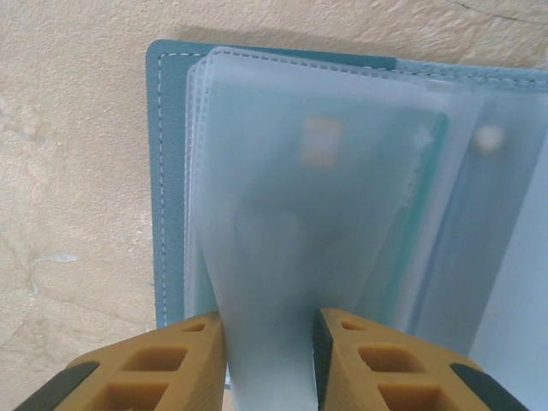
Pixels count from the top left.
Of the spot at pixel (181, 265) and the credit cards @ (321, 145), which has the smaller depth? -> The credit cards @ (321, 145).
I need to know if the card holder @ (169, 171) is closer than 0.04 metres to the camera. Yes or no? -> No.
At what distance from the camera does the spot at pixel (175, 276) appear? -> 0.104 metres.
Could you estimate how far the spot at pixel (64, 195) is from the camera? -> 0.107 metres.
